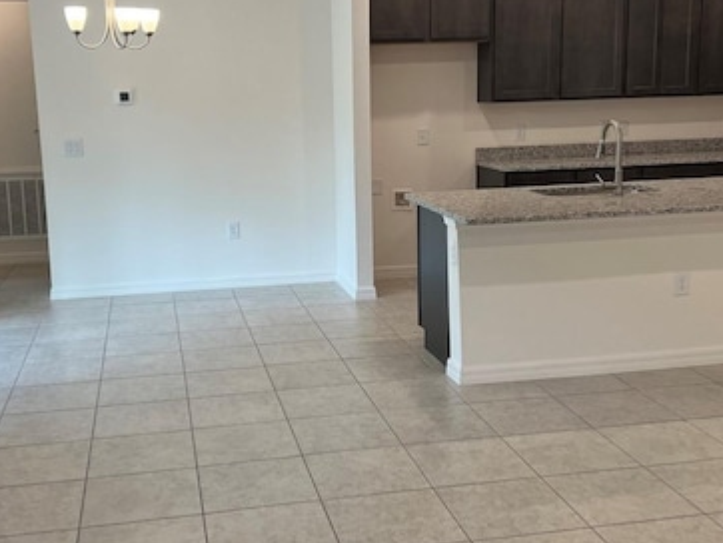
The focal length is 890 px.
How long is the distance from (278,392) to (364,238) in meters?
1.96

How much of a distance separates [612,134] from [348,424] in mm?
4080

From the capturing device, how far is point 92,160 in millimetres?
6172

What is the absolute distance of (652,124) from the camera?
6.95m

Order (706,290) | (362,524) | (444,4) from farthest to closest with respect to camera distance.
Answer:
(444,4) > (706,290) > (362,524)

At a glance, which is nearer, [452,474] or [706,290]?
[452,474]

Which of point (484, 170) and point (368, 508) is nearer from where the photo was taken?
point (368, 508)

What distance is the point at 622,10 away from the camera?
6448 millimetres

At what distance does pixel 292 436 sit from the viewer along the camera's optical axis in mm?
3782

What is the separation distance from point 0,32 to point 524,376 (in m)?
5.41

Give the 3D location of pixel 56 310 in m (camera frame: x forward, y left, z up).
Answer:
(6.01, 2.07, -0.26)

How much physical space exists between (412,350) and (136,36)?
2.96 metres

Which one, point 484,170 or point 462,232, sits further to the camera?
point 484,170

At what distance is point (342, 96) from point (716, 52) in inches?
113

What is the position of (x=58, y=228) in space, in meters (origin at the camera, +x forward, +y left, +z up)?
(6.23, 2.14, 0.30)

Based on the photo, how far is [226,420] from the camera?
3986 millimetres

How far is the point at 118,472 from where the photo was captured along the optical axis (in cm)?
347

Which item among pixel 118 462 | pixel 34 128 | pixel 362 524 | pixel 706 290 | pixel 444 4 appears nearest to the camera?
pixel 362 524

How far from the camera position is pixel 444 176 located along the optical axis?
6733 millimetres

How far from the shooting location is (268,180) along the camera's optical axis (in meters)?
6.46

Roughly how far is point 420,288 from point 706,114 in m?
3.44

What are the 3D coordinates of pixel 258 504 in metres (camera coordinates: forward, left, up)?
(3.19, 0.37, -0.83)

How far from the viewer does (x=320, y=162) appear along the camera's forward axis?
6430 mm
